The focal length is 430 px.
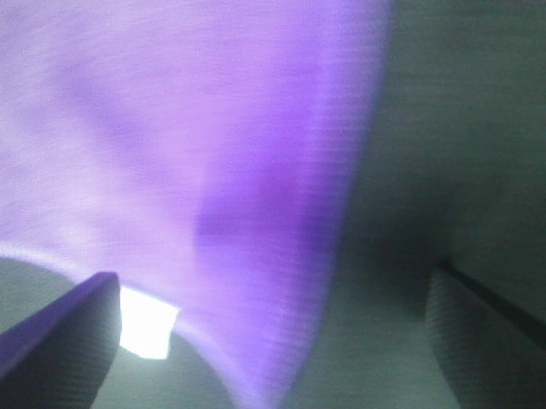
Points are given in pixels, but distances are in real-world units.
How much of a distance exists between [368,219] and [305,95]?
4.0 centimetres

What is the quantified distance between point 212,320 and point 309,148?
75 mm

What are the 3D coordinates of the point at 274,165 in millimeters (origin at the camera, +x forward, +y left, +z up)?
(129, 0, 7)

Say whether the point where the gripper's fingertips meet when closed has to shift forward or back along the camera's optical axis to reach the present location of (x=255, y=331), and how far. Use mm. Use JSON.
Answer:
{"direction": "forward", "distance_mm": 30}

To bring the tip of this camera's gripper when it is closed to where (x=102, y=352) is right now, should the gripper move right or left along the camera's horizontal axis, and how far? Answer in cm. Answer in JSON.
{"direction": "left", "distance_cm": 4.2}

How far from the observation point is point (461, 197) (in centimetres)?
11.2

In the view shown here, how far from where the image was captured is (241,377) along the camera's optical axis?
15.9 centimetres

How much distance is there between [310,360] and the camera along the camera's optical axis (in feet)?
0.473

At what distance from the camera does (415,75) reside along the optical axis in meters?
0.108

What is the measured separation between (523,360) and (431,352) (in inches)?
1.96

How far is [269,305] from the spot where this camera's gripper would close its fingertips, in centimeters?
2.5

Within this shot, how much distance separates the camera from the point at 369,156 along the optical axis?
118 millimetres

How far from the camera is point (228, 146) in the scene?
13.4 cm

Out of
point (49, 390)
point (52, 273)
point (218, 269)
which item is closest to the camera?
point (49, 390)

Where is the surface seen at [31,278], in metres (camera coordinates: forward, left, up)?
(0.190, 0.106, -0.039)

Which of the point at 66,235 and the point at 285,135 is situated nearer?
the point at 285,135

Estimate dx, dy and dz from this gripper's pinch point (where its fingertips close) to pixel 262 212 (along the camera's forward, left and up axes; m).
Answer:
(0.015, 0.004, 0.024)

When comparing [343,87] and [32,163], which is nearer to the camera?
[343,87]

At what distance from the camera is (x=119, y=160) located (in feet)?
0.499

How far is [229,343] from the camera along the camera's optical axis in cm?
15.6

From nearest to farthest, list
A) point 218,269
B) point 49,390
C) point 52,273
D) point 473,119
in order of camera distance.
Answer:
point 49,390 → point 473,119 → point 218,269 → point 52,273

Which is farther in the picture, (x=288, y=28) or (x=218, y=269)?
(x=218, y=269)

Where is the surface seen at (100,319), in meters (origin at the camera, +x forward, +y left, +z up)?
(0.105, 0.042, -0.032)

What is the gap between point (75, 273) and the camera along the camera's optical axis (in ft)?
0.584

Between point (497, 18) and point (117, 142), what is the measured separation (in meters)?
0.120

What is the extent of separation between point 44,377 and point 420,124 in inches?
3.97

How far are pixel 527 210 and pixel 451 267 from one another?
2.4 cm
